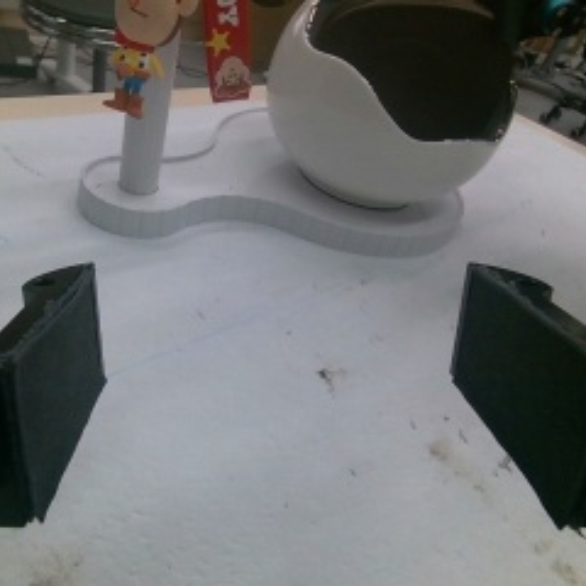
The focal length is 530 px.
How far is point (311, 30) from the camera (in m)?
0.270
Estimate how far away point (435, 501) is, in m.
0.182
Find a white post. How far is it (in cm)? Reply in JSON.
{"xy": [145, 147], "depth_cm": 25.3}
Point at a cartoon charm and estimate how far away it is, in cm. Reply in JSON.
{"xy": [135, 57], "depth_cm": 19.5}
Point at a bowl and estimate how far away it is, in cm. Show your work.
Position in the image: (374, 157)
Endpoints: (269, 103), (513, 103)
Size in the image = 513 - 269 = 244 px
Physical size ~ 12.6 cm
Depth = focal length * physical size / size in the image = 530 * 12.6 / 244 = 27.4 cm
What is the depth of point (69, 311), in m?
0.089
